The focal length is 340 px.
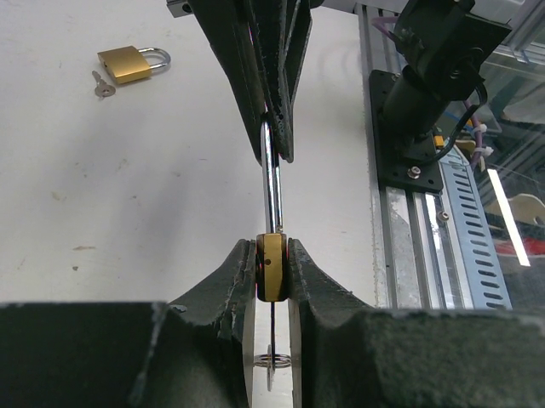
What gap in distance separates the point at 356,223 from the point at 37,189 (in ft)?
0.90

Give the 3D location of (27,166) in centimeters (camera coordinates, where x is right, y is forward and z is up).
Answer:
(-21.0, 28.2, 3.5)

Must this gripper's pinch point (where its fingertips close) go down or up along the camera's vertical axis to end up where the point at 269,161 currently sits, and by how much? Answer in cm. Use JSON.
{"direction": "up", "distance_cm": 3.8}

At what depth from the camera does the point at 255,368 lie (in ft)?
0.74

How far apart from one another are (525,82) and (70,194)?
0.72 metres

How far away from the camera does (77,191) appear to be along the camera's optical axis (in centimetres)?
27.7

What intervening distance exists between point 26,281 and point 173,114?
0.20 m

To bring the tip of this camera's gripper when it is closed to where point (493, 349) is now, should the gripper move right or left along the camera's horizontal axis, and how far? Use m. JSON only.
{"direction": "right", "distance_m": 0.021}

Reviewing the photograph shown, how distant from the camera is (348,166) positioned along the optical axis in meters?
0.35

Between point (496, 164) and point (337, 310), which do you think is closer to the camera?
point (337, 310)

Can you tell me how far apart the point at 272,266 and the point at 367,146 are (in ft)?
0.92

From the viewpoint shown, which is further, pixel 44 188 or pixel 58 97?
pixel 58 97

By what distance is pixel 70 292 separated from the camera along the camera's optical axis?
23.2 cm

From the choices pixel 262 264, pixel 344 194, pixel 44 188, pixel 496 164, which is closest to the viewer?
pixel 262 264

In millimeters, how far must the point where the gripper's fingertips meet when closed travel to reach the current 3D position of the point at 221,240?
133

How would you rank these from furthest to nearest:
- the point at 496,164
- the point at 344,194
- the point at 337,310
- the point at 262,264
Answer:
1. the point at 496,164
2. the point at 344,194
3. the point at 262,264
4. the point at 337,310

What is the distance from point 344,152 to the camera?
14.13 inches

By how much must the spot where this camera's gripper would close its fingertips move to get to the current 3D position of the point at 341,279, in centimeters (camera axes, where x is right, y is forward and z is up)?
(5.6, 12.5, -4.1)

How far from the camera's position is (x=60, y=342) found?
0.03 m

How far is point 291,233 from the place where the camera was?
0.955 feet

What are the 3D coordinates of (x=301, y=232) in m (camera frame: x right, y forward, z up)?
(0.025, 0.294, -0.022)

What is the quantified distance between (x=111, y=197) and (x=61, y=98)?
137mm

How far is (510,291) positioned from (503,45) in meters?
0.51

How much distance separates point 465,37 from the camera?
0.895ft

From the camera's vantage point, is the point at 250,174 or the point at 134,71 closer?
the point at 250,174

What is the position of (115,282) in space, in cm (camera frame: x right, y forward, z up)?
(-11.5, 24.1, -5.5)

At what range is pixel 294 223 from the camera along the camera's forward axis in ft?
0.98
